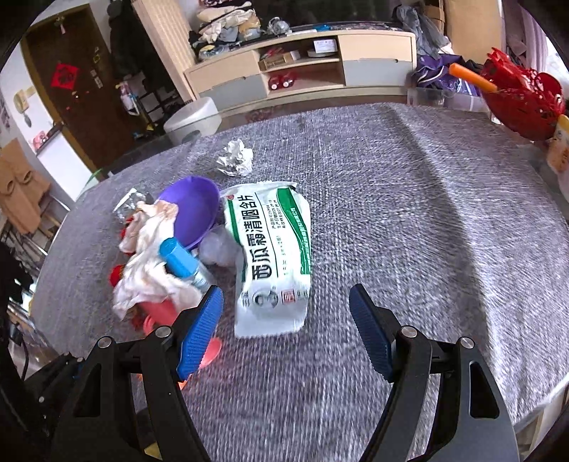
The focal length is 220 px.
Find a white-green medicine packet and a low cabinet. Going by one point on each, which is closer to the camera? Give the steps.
White-green medicine packet: at (271, 256), depth ≈ 13.1 cm
Low cabinet: at (302, 64), depth ≈ 106.4 cm
Depths: 13.1 < 106.4
Answer: white-green medicine packet
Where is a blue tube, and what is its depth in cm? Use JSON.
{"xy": [181, 261], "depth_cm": 12.7}
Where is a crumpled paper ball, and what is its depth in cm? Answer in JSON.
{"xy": [236, 158], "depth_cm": 21.7}
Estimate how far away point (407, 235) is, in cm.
14.7
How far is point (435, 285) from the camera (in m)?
0.120
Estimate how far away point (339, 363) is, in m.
0.111
